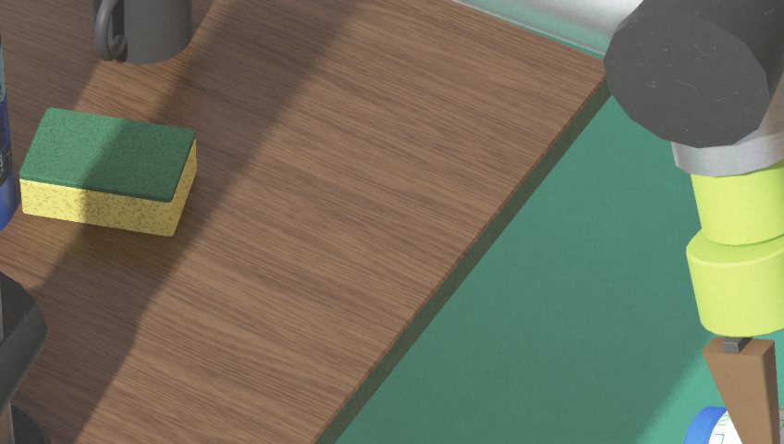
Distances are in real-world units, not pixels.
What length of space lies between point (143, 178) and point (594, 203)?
3.256 ft

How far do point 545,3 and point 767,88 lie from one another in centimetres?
11.8

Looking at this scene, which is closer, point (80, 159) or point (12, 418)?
point (12, 418)

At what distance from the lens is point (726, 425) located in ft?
5.317

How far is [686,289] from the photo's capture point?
9.555ft

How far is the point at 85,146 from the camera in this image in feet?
6.877

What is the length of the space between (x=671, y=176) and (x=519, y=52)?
2.670 feet

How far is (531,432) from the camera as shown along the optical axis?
2777 mm

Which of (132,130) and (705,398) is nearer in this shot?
(132,130)

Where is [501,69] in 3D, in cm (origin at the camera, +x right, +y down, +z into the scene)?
(8.1, -11.3, 222.2)

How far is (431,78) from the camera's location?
2214mm

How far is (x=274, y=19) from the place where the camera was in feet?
7.403

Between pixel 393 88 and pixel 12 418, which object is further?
pixel 393 88

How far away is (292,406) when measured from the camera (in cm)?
198.2

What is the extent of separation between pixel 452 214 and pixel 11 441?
1.283 feet

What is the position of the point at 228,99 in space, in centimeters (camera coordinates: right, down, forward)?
(-12.0, -9.0, 219.3)

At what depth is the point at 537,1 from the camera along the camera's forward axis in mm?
1490
